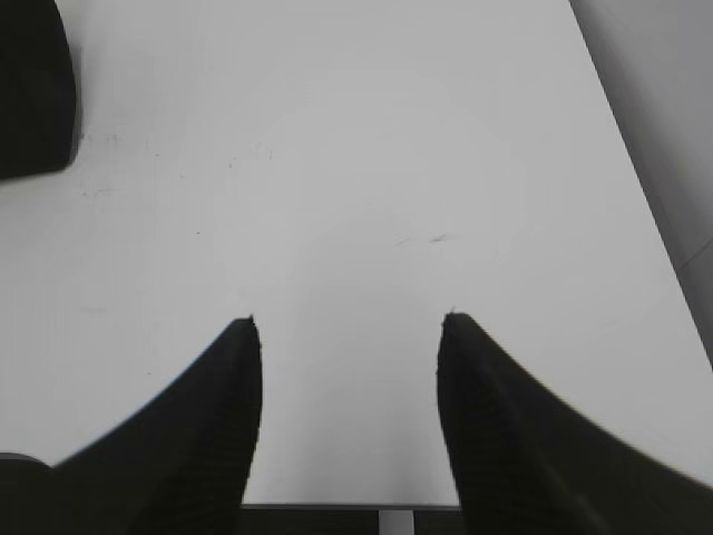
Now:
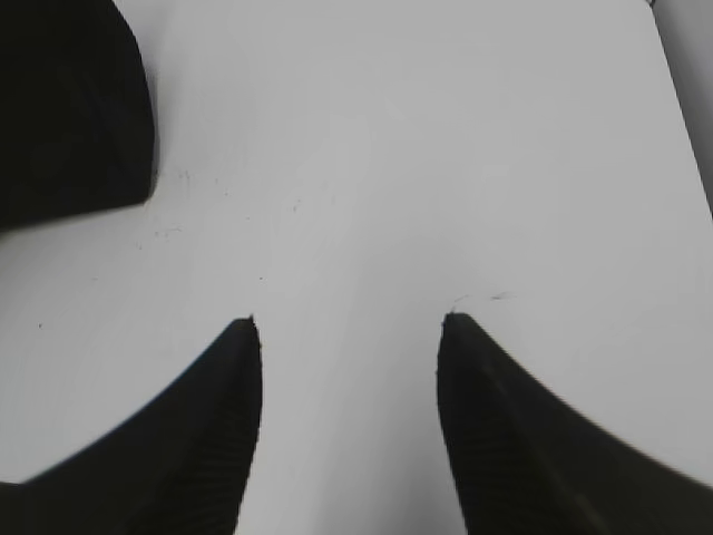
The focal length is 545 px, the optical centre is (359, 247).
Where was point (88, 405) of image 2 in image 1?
[14, 367]
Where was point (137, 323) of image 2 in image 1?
[66, 283]
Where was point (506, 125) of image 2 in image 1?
[436, 83]
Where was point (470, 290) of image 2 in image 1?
[412, 232]
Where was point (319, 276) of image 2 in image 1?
[259, 228]
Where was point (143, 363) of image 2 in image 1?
[73, 322]
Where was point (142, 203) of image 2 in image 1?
[67, 167]
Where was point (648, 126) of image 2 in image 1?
[568, 81]
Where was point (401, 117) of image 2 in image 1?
[334, 79]
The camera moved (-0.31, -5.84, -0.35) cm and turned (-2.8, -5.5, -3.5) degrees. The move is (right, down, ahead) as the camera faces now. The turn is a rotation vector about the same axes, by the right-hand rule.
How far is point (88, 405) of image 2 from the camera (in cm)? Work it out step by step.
Same point in image 1: (14, 367)
Lens distortion: small
Without the rotation = (14, 367) rotated by (2.8, 5.5, 3.5) degrees = (80, 315)
Disparity in y = 315 - 405 = -90 px
Pixels from centre = 315 - 247 = 68 px
Depth = (focal length * move down - pixels from centre * move ahead) / disparity = (545 * (-5.84) - 68 * (-0.35)) / (-90) = (-3182.8 - (-23.8)) / (-90) = -3159 / (-90) = 35.1 cm
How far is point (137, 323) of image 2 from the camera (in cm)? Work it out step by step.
Same point in image 1: (66, 283)
Lens distortion: small
Without the rotation = (66, 283) rotated by (2.8, 5.5, 3.5) degrees = (130, 240)
Disparity in y = 240 - 323 = -83 px
Pixels from centre = 240 - 247 = -7 px
Depth = (focal length * move down - pixels from centre * move ahead) / disparity = (545 * (-5.84) - (-7) * (-0.35)) / (-83) = (-3182.8 - 2.45) / (-83) = -3185.25 / (-83) = 38.4 cm
